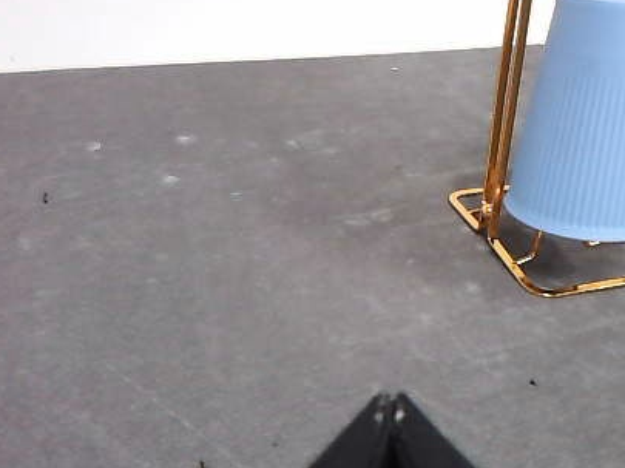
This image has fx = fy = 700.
Identify whichever of the surface at <624, 360> and the surface at <310, 235> lies farther from the camera.
surface at <310, 235>
